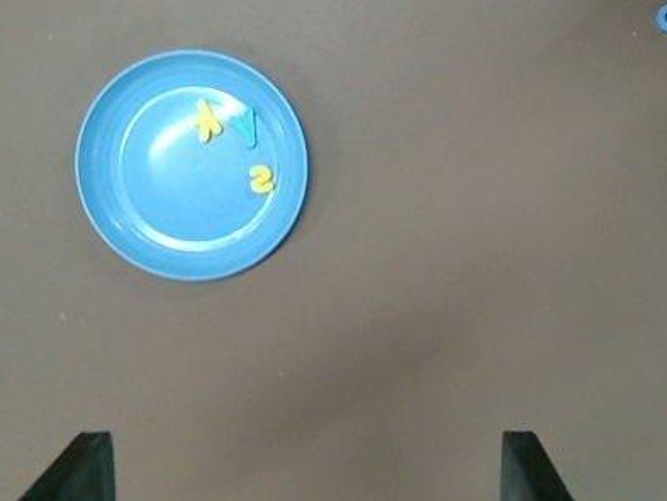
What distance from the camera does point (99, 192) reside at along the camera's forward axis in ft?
1.877

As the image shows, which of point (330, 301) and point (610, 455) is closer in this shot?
point (330, 301)

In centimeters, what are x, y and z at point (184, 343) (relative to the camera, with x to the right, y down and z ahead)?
(-13.6, 8.4, 61.1)

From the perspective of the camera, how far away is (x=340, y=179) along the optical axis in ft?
1.962

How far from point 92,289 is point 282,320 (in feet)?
0.565

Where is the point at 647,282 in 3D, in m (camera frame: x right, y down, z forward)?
(0.304, 0.031, 0.630)

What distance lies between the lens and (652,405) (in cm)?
64.8

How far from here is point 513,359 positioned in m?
0.633

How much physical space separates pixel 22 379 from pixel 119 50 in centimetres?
30.7

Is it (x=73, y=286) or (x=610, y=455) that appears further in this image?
(x=610, y=455)

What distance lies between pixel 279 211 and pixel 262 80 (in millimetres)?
115

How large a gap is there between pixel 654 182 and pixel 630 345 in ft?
0.523

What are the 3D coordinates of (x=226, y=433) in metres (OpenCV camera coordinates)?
(-0.099, 0.168, 0.626)

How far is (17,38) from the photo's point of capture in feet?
1.846

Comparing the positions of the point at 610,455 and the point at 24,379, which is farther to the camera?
the point at 610,455

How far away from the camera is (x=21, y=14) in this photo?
56.0 cm

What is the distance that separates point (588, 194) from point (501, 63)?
0.489 feet

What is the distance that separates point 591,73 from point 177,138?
38.6cm

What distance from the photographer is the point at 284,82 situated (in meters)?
0.583

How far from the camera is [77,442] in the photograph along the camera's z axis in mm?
150

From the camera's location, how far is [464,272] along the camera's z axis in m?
0.617
